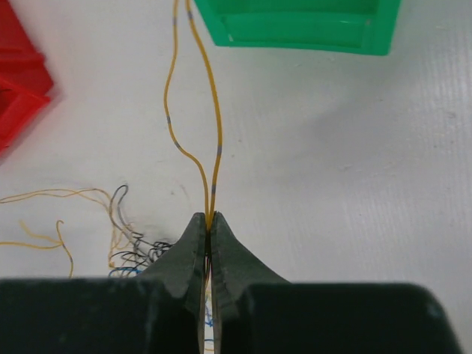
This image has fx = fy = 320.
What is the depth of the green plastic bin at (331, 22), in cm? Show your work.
True span ≈ 11.9 cm
Edge pixels: (206, 25), (395, 25)
Span in pixels = 395 - 206 = 189 px
Depth = focal length · true span / span in pixels = 320 · 11.9 / 189 = 20.1 cm
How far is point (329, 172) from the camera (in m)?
0.267
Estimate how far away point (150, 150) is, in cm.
34.9
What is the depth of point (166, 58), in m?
0.306
